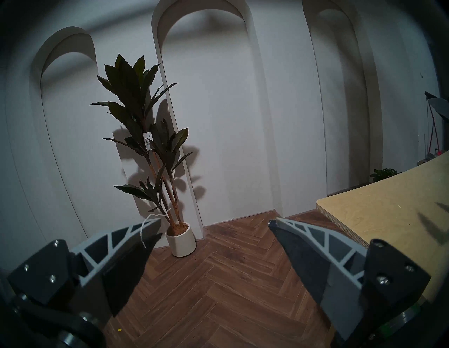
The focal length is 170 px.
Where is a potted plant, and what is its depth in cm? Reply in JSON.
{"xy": [151, 140], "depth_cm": 119.3}
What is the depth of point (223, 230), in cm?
163.8
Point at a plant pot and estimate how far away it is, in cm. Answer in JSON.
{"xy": [183, 244], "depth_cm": 135.7}
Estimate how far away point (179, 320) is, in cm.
84.8
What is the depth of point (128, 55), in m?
1.150
